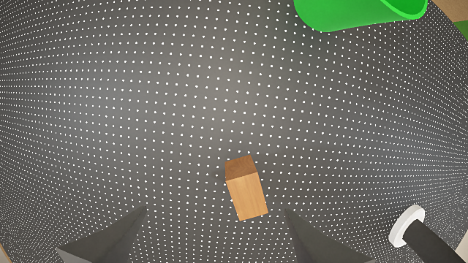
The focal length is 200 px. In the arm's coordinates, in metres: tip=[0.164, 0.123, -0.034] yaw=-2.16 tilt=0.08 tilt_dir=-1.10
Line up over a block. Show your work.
Block: pixel (245, 188)
Where the gripper would land: (215, 174)
Gap right in the picture: about 0.025 m
Gap up in the picture: about 0.008 m, ignoring height (the point only appears below the landing spot because of the viewpoint)
Picture right, in the arm's axes = (cos(yaw), sin(yaw)) = (cos(-2.16), sin(-2.16)) = (-0.556, -0.831)
Picture up, in the arm's axes = (-sin(yaw), cos(yaw)) = (0.831, -0.556)
Move = gap right * picture right + gap up * picture up = 0.025 * (-0.556, -0.831) + 0.008 * (0.831, -0.556) = (-0.007, -0.025) m
New position = tip + move = (0.164, 0.123) + (-0.007, -0.025) = (0.157, 0.098) m
Length of the move = sqrt((-0.007)^2 + (-0.025)^2) = 0.026 m
Lined up already (within 0.02 m)? 0.026 >= 0.02, so no
